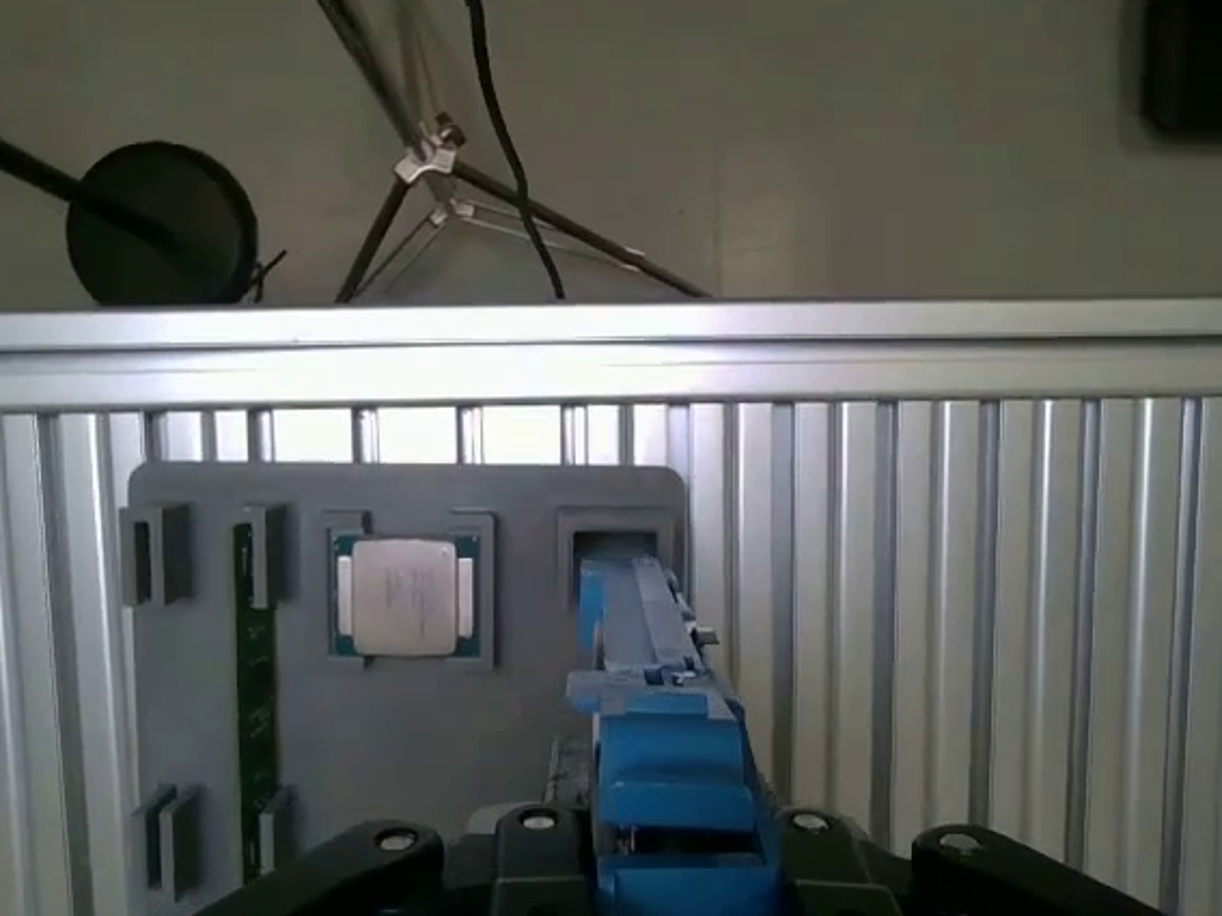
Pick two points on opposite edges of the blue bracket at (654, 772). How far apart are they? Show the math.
Physical size ~ 2.1 cm
Opposite edges: (595, 781), (750, 758)
Size in pixels = sqrt((750 - 595)**2 + (781 - 758)**2) = 157 px
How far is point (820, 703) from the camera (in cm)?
32.9
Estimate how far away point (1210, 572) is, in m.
0.332
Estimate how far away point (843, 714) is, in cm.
32.9
